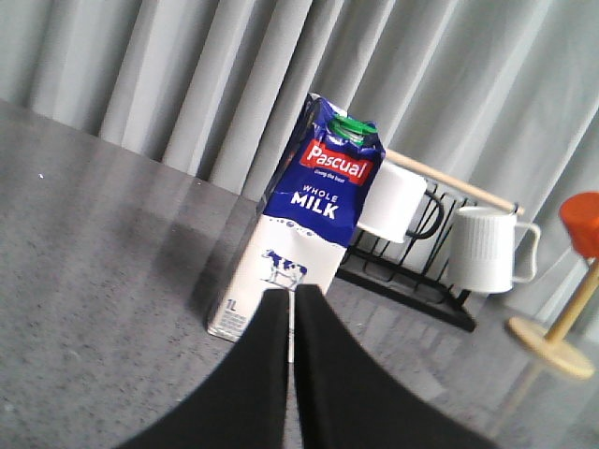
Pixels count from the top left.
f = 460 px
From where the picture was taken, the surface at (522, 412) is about 46.8 centimetres away.
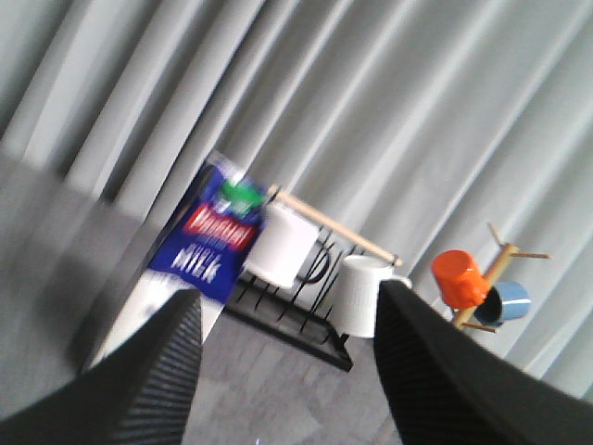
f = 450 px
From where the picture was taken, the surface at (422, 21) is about 81.3 centimetres away.
